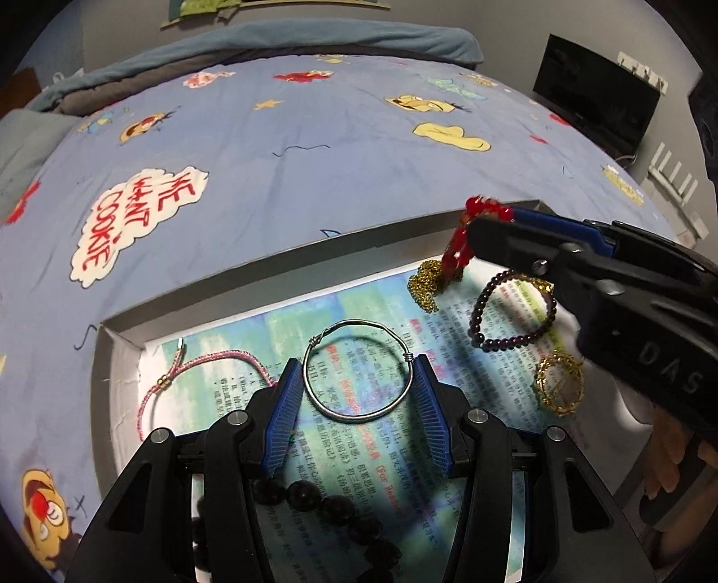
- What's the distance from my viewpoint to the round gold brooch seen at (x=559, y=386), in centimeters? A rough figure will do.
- The depth is 12 centimeters.
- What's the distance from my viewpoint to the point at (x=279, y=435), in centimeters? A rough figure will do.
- The depth is 8 centimeters.
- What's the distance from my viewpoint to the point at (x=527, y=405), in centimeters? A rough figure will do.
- The depth is 12 centimeters.
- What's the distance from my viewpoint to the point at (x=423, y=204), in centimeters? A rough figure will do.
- The depth is 20 centimeters.
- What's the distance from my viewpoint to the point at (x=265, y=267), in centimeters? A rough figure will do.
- The depth is 13 centimeters.
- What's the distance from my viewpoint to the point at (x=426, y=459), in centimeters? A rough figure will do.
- The depth is 11 centimeters.
